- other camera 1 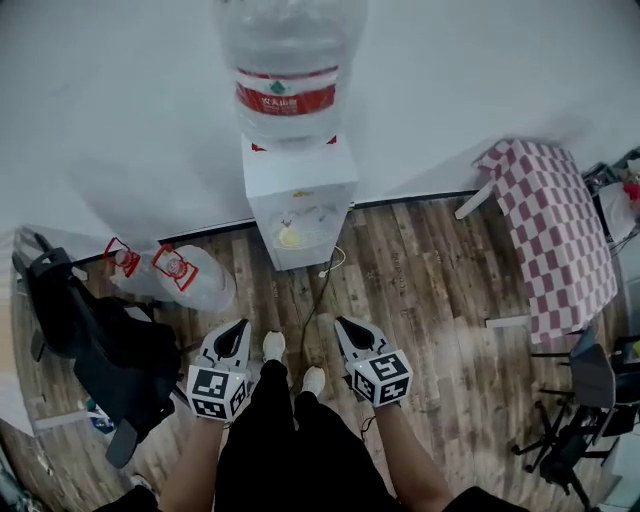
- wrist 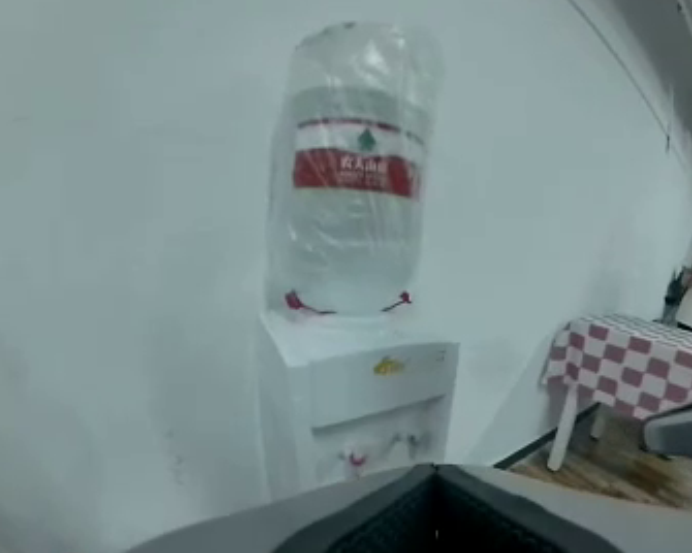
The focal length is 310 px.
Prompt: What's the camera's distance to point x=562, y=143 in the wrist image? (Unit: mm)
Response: around 940mm

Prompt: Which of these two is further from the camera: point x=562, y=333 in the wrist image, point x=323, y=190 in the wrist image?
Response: point x=562, y=333 in the wrist image

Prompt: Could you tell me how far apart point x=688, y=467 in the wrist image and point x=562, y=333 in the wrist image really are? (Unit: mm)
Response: around 1133mm

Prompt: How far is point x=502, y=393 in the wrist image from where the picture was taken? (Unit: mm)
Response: around 993mm

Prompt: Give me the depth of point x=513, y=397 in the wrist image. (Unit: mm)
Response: around 1024mm

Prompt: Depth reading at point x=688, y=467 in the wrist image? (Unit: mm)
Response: around 777mm

